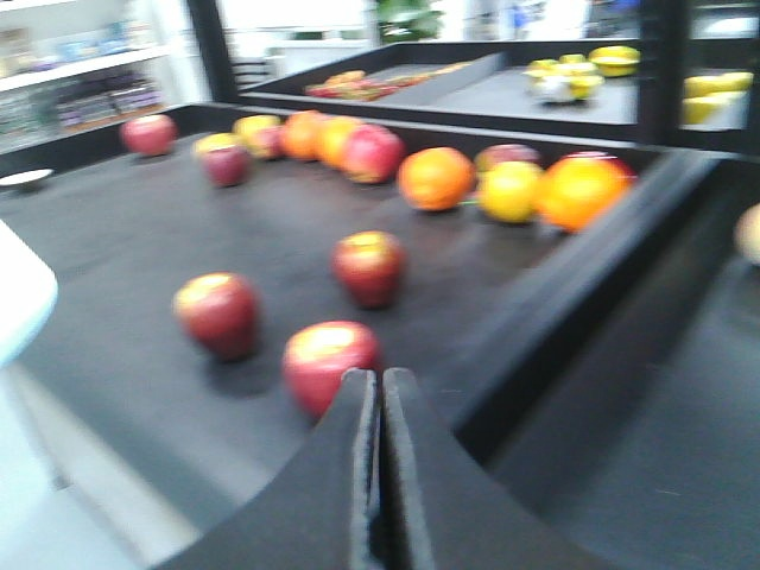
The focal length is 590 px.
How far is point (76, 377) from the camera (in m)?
0.593
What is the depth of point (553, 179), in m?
0.738
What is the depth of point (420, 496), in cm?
7.4
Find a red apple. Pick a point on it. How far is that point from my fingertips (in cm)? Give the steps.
Where the fingertips would meet: pixel (376, 415), depth ≈ 12.0 cm
Red apple: pixel (325, 349), depth ≈ 46.3 cm
Ahead = object depth - fingertip depth = 46.3 - 12.0 = 34.3 cm
Right of the fingertips ≈ -4.0 cm
Down from the fingertips ≈ 3.4 cm
Straight-line distance = √(ahead² + right² + down²) = √(34.3² + (-4.0)² + 3.4²) = 34.7 cm
